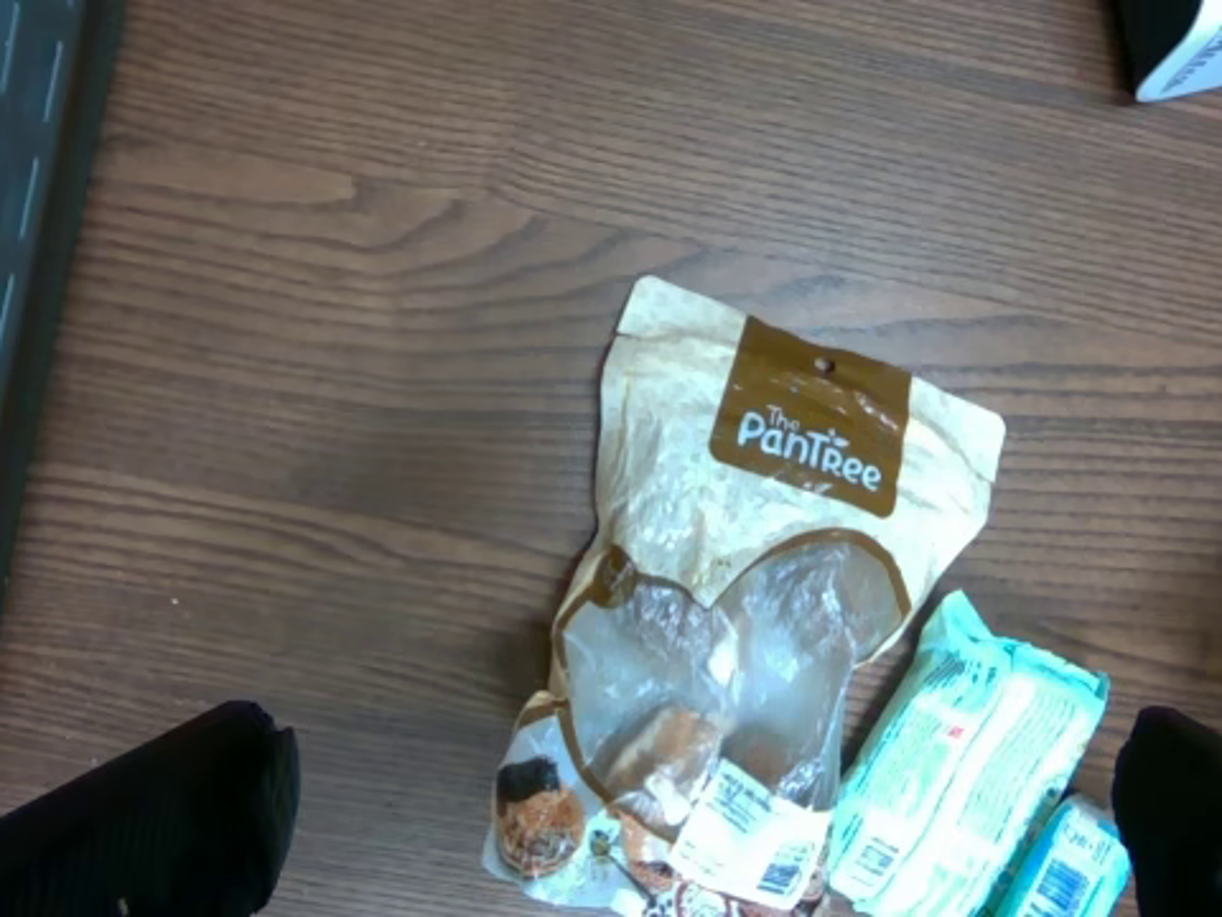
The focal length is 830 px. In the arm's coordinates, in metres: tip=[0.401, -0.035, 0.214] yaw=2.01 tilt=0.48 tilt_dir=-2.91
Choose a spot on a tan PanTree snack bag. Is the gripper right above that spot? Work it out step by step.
Tan PanTree snack bag: at (798, 467)
Where the gripper would land: (619, 563)
Offset right in the picture ≈ 0.061 m
Offset up in the picture ≈ 0.034 m
Picture right, in the arm's axes = (cos(yaw), sin(yaw)) = (cos(2.01), sin(2.01)) = (-0.425, 0.905)
Picture up, in the arm's axes = (-sin(yaw), cos(yaw)) = (-0.905, -0.425)
Move = offset right × picture right + offset up × picture up = 0.061 × (-0.425, 0.905) + 0.034 × (-0.905, -0.425) = (-0.057, 0.041) m
Goal = tip + move = (0.401, -0.035) + (-0.057, 0.041) = (0.344, 0.006) m
Length of the move = √((-0.057)² + 0.041²) = 0.070 m
Lined up (within 0.02 m)? 0.070 ≥ 0.02, so no
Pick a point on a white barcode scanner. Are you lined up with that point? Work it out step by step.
White barcode scanner: at (1200, 42)
Where the gripper would land: (619, 563)
Offset right in the picture ≈ 0.201 m
Offset up in the picture ≈ 0.185 m
Picture right, in the arm's axes = (cos(yaw), sin(yaw)) = (cos(2.01), sin(2.01)) = (-0.425, 0.905)
Picture up, in the arm's axes = (-sin(yaw), cos(yaw)) = (-0.905, -0.425)
Move = offset right × picture right + offset up × picture up = 0.201 × (-0.425, 0.905) + 0.185 × (-0.905, -0.425) = (-0.253, 0.103) m
Goal = tip + move = (0.401, -0.035) + (-0.253, 0.103) = (0.148, 0.068) m
Length of the move = √((-0.253)² + 0.103²) = 0.273 m
Lined up (within 0.02 m)? 0.273 ≥ 0.02, so no
